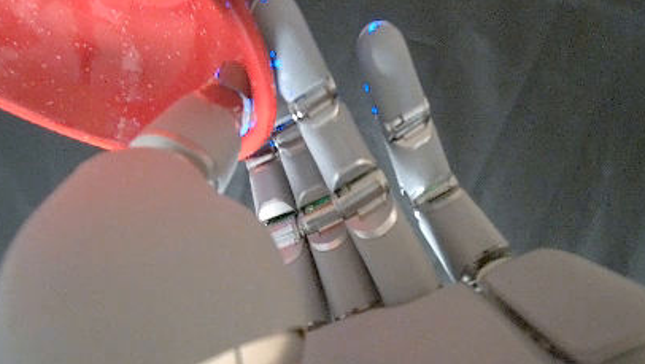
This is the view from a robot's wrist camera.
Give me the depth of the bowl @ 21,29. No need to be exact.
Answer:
15 cm
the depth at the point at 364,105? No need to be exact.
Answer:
42 cm
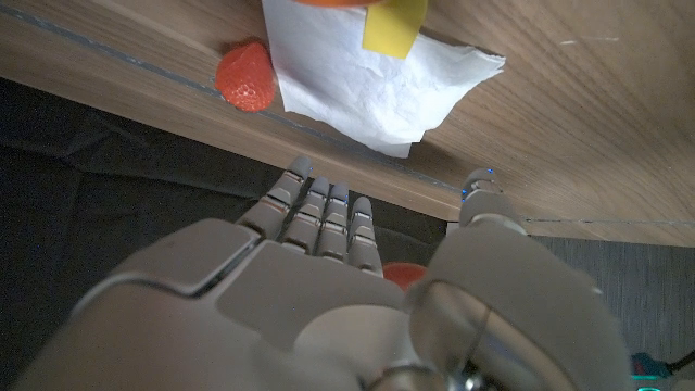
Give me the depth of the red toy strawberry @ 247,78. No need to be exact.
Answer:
18 cm
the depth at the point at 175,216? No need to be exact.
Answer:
46 cm
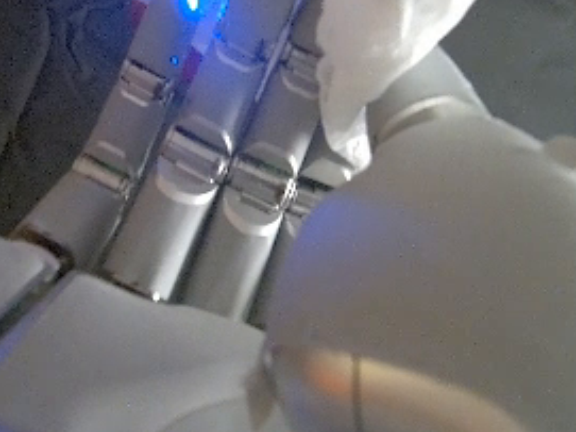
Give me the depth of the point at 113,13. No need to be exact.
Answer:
47 cm
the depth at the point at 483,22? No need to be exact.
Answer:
65 cm
